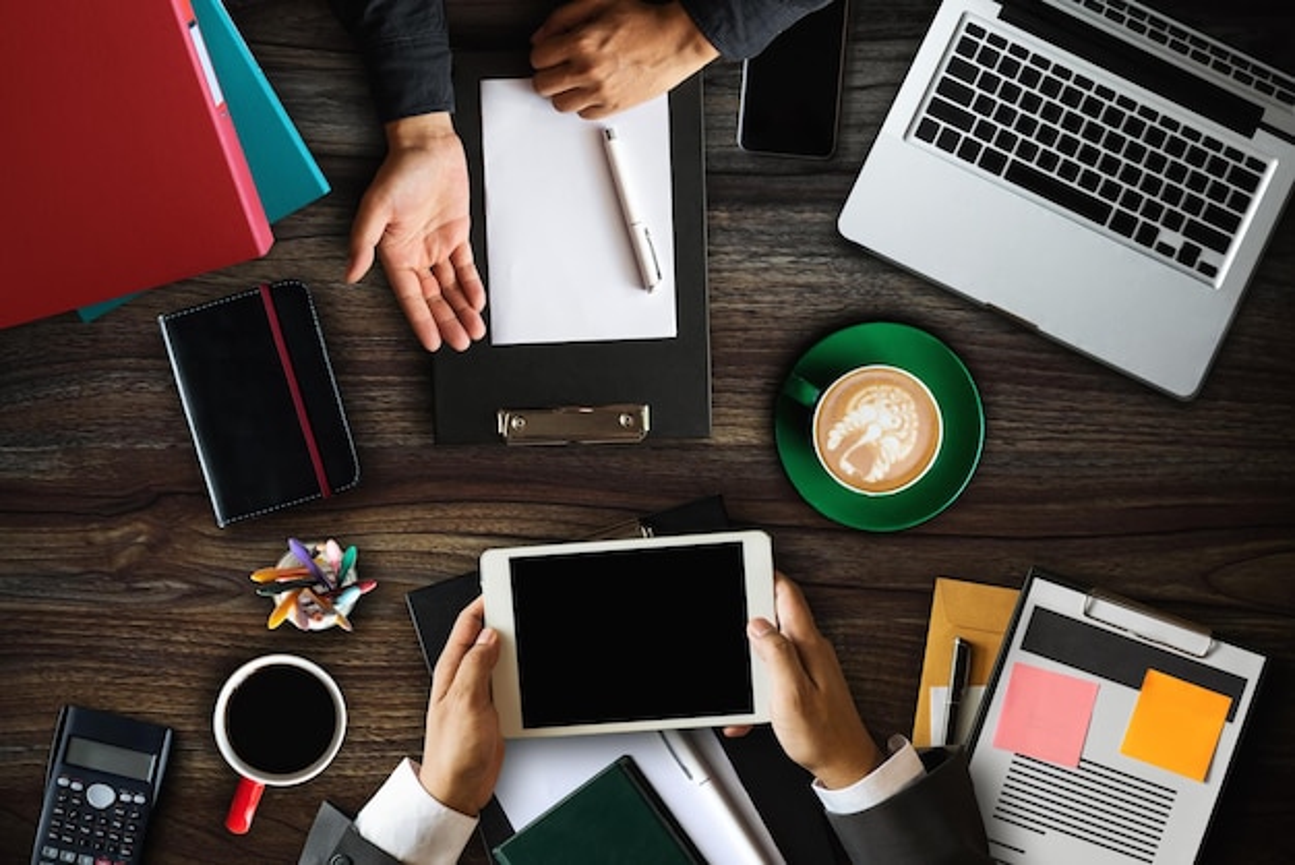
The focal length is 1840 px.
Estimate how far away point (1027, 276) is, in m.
1.378
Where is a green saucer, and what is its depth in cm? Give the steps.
Position in the image: (946, 396)
Edges: (845, 524), (923, 332)
Size in pixels = sqrt((923 - 845)^2 + (524 - 332)^2) = 207 px
True size: about 15.6 cm
Depth = focal length * true size / size in pixels = 1840 * 15.6 / 207 = 138.7 cm
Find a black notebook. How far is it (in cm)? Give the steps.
Position in the image: (261, 400)
Edges: (232, 294), (290, 505)
Size in pixels = sqrt((290 - 232)^2 + (505 - 294)^2) = 219 px
True size: about 16.3 cm
Depth = focal length * true size / size in pixels = 1840 * 16.3 / 219 = 136.9 cm
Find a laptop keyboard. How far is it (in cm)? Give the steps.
Position in the image: (1089, 150)
Edges: (940, 75), (1238, 224)
Size in pixels = sqrt((1238 - 940)^2 + (224 - 75)^2) = 333 px
True size: about 24.8 cm
Depth = focal length * true size / size in pixels = 1840 * 24.8 / 333 = 137.0 cm
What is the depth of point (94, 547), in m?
1.405
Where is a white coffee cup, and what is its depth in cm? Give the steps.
Position in the image: (276, 727)
Edges: (230, 830), (305, 659)
Size in pixels = sqrt((305 - 230)^2 + (830 - 659)^2) = 187 px
True size: about 14.0 cm
Depth = focal length * true size / size in pixels = 1840 * 14.0 / 187 = 137.8 cm
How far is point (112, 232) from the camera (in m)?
1.255
